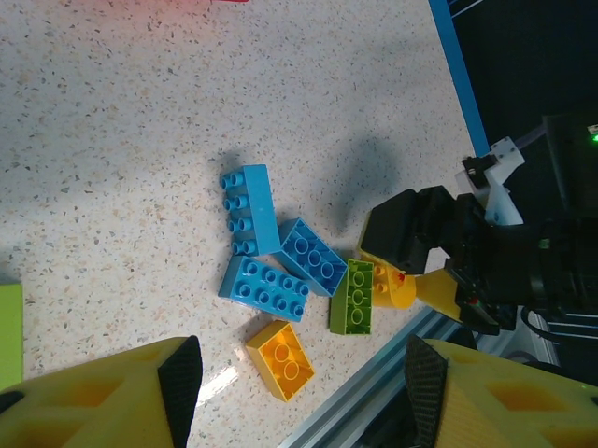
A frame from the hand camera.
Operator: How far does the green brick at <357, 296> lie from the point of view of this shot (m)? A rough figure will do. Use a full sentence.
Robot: The camera is separated from the green brick at <357, 296> by 0.32 m.
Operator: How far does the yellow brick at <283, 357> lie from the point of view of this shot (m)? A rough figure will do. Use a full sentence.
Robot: The camera is separated from the yellow brick at <283, 357> by 0.27 m.
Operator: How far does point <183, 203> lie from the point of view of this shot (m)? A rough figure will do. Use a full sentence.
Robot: The camera is separated from point <183, 203> by 0.25 m.
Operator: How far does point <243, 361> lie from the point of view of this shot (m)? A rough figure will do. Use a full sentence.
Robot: The camera is separated from point <243, 361> by 0.27 m.
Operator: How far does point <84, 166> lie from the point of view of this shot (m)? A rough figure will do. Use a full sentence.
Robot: The camera is separated from point <84, 166> by 0.22 m.
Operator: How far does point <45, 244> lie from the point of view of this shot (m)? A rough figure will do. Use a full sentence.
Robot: The camera is separated from point <45, 244> by 0.20 m.
